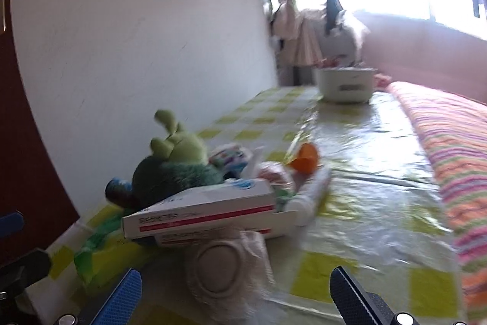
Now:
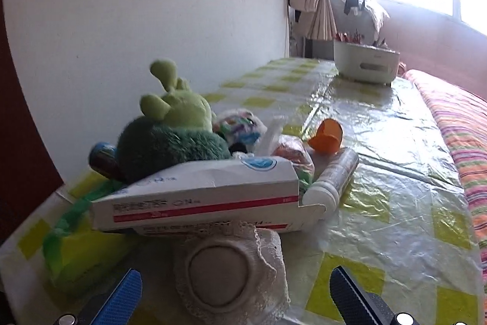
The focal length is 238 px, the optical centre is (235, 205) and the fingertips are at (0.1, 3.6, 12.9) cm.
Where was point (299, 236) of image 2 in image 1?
[284, 240]
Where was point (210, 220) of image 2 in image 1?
[210, 227]
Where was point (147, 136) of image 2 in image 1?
[157, 171]
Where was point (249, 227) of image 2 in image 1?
[239, 230]
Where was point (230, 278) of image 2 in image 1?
[227, 268]
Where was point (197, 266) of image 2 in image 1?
[202, 263]
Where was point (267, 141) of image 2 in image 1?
[251, 168]
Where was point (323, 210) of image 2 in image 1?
[295, 214]
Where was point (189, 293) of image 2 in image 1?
[197, 286]
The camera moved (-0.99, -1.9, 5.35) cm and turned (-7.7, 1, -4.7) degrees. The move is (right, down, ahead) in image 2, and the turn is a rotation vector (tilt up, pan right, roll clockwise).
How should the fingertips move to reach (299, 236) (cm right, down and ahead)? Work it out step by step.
Match in image 1: (284, 240)
Lens distortion: small
Corrected for the turn = (284, 240) rotated by (7.7, -1, 4.7) degrees = (277, 211)
Disparity in y = 211 − 236 = -25 px
Pixels from centre = 211 − 205 = 6 px
Depth = (focal length × move down − pixels from centre × move ahead) / disparity = (238 × (-1.9) − 6 × 5.35) / (-25) = (-452.2 − 32.1) / (-25) = -484.3 / (-25) = 19.4 cm
Right of the camera ≈ 5.4 cm
Down from the camera ≈ 2.6 cm
Offset = (right, down, depth) − fingertips = (5.4, 2.6, 19.4) − (0.1, 3.6, 12.9) = (5.3, -1.0, 6.5) cm
Between the fingers? no
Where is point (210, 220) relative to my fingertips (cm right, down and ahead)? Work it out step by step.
Match in image 1: (210, 227)
Lens distortion: small
Corrected for the turn = (210, 227) rotated by (7.7, -1, 4.7) degrees = (205, 193)
Disparity in y = 193 − 220 = -27 px
Pixels from centre = 193 − 205 = -12 px
Depth = (focal length × move down − pixels from centre × move ahead) / disparity = (238 × (-1.9) − (-12) × 5.35) / (-27) = (-452.2 − (-64.2)) / (-27) = -388 / (-27) = 14.4 cm
Right of the camera = (x − centre x) × depth / focal length = (210 − 235) × 14.4 / 238 = -1.5 cm
Down from the camera = (y − centre y) × depth / focal length = (220 − 205) × 14.4 / 238 = 0.9 cm
Offset = (right, down, depth) − fingertips = (-1.5, 0.9, 14.4) − (0.1, 3.6, 12.9) = (-1.6, -2.7, 1.5) cm
Between the fingers? no
